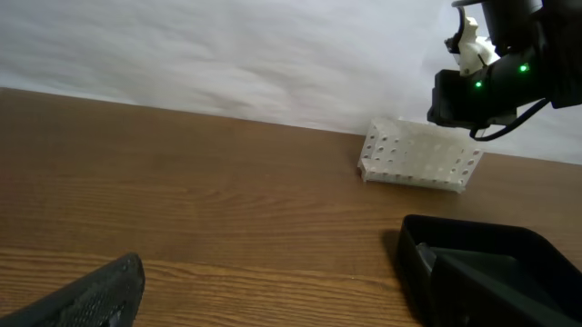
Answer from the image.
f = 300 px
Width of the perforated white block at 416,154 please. I'd estimate 10.1 cm.
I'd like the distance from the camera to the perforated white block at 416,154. The depth is 46.8 cm.
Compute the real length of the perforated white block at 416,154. About 18.5 cm, I think.
